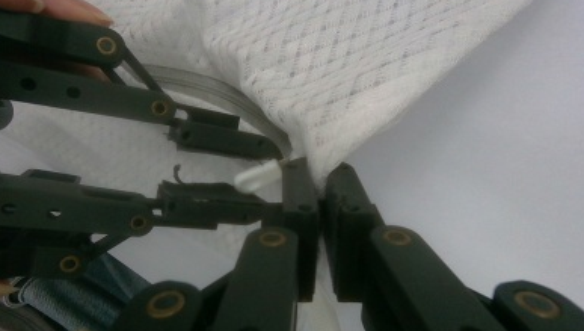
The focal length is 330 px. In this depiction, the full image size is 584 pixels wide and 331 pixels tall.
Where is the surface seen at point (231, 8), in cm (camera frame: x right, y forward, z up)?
(-2.7, 14.3, 6.9)

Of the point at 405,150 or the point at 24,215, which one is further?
the point at 405,150

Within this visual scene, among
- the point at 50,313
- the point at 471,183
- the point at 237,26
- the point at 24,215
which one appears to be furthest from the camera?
the point at 50,313

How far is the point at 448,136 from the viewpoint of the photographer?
0.16m

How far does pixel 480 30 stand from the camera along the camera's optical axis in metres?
0.11

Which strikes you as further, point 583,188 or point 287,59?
point 583,188

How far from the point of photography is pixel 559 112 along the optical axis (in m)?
0.15

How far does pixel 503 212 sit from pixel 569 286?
0.150 feet

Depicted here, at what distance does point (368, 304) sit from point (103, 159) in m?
0.17

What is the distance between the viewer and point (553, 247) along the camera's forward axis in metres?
0.16

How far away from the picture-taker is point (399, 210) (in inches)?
6.50

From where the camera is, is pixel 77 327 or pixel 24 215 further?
pixel 77 327

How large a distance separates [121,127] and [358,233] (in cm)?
15.7

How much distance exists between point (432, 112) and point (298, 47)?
0.08 metres

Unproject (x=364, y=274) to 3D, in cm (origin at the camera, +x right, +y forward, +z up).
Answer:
(1.7, 7.6, -2.5)

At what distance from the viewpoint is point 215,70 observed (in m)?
0.15

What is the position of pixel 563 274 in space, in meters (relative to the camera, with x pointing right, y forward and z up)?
(0.129, 0.158, -0.051)

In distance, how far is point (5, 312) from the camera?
7.97 inches

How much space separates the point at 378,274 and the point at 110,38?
0.369 feet

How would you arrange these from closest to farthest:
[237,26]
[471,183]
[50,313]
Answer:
[237,26]
[471,183]
[50,313]

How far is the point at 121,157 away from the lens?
18.0 cm

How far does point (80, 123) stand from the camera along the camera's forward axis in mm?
183

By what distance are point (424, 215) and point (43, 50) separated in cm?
17.0
